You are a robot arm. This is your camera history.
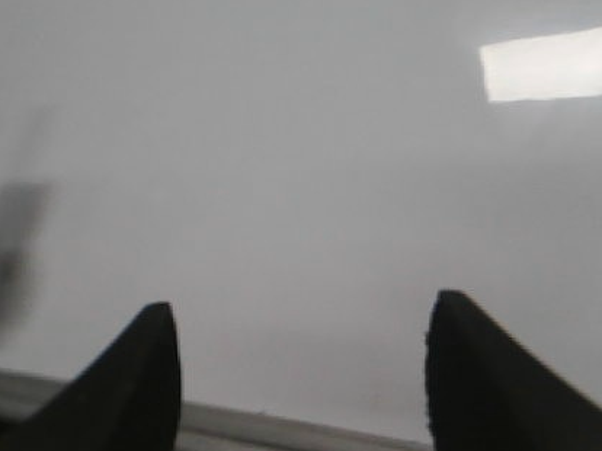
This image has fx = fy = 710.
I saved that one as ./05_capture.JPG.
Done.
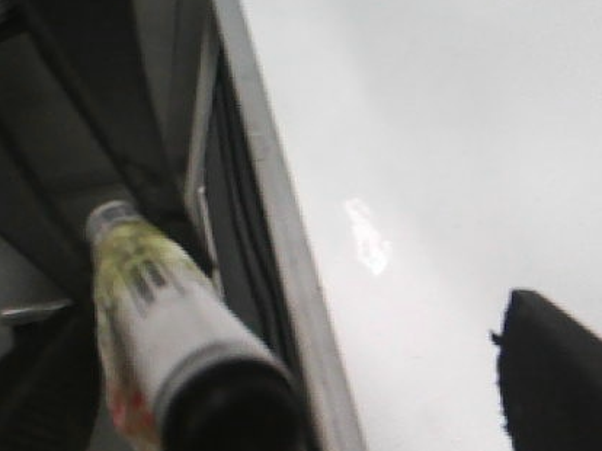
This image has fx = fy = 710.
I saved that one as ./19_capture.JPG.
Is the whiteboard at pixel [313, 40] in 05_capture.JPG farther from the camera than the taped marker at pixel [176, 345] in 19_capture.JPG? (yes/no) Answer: yes
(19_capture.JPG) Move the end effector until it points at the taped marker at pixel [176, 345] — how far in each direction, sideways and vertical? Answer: left by 1.7cm, up by 1.8cm
